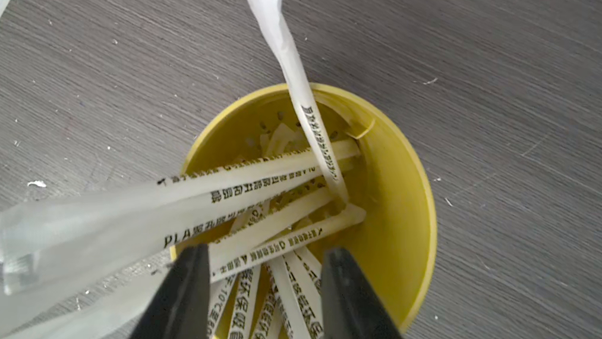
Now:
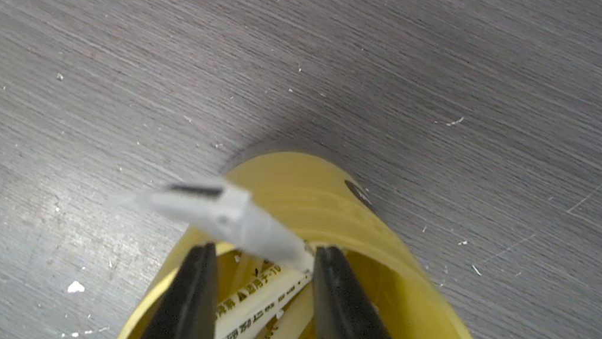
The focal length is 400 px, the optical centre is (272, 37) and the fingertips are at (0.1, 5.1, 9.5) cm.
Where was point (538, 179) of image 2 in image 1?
[498, 129]
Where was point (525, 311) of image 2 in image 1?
[489, 236]
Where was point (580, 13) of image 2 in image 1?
out of view
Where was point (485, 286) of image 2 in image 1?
[455, 215]
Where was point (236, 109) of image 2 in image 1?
[255, 69]
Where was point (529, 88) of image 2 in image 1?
[489, 56]
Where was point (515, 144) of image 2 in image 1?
[479, 100]
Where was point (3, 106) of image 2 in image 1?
[69, 65]
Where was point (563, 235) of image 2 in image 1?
[519, 174]
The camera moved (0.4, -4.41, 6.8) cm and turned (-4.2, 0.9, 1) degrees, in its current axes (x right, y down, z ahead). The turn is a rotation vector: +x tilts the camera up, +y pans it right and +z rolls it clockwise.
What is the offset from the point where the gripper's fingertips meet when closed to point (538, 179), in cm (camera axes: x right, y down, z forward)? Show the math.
In image 1: (498, 129)
Lens distortion: small
Without the rotation = (498, 129) rotated by (4.2, -0.9, -1) degrees = (488, 94)
Parallax in y = 94 - 179 = -85 px
Pixels from centre = 94 - 37 = 57 px
Depth = (focal length × move down - pixels from centre × move ahead) / parallax = (400 × (-4.41) - 57 × 6.8) / (-85) = (-1764 - 387.6) / (-85) = -2151.6 / (-85) = 25.3 cm
Right of the camera ≈ 17.0 cm
Down from the camera ≈ 8.4 cm
From the fingertips = (right, down, depth) - fingertips = (17.0, 8.4, 25.3) - (0.1, 5.1, 9.5) = (16.9, 3.3, 15.8) cm
Between the fingers? no
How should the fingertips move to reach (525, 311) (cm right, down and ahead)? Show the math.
In image 1: (489, 236)
Lens distortion: small
Without the rotation = (489, 236) rotated by (4.2, -0.9, -1) degrees = (477, 196)
Parallax in y = 196 - 311 = -115 px
Pixels from centre = 196 - 37 = 159 px
Depth = (focal length × move down - pixels from centre × move ahead) / parallax = (400 × (-4.41) - 159 × 6.8) / (-115) = (-1764 - 1081.2) / (-115) = -2845.2 / (-115) = 24.7 cm
Right of the camera ≈ 15.8 cm
Down from the camera ≈ 15.8 cm
From the fingertips = (right, down, depth) - fingertips = (15.8, 15.8, 24.7) - (0.1, 5.1, 9.5) = (15.7, 10.7, 15.2) cm
Between the fingers? no
